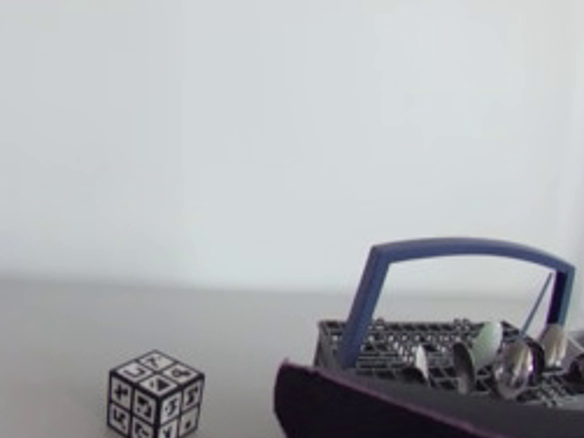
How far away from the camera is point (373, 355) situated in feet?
1.31

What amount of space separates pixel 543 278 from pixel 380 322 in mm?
730

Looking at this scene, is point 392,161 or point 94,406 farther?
point 392,161

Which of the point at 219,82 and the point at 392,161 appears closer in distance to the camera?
the point at 219,82

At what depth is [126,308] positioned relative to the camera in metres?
0.69

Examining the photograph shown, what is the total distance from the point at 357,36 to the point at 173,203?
0.39 metres

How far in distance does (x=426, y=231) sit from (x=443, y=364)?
52.9 cm

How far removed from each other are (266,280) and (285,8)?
16.51 inches

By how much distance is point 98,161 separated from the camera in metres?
0.72

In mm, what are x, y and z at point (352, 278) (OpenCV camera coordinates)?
(104, 97, 886)

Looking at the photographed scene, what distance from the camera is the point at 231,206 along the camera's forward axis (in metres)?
0.79

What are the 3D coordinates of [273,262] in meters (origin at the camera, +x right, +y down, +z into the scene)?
(-0.029, 0.067, 0.835)

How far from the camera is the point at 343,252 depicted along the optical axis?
2.849 feet

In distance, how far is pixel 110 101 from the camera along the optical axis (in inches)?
27.58

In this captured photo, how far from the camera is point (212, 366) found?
57.4 cm

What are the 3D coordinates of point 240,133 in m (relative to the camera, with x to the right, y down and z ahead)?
(-0.072, -0.124, 0.769)

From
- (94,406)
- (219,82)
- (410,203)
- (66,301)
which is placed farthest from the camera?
(410,203)

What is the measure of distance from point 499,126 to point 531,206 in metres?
0.18

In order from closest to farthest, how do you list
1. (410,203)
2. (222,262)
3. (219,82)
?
(219,82), (222,262), (410,203)

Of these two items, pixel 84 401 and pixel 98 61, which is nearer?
pixel 84 401

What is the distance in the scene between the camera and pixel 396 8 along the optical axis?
2.610ft

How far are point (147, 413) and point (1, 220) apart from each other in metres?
0.46

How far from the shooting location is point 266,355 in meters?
0.62
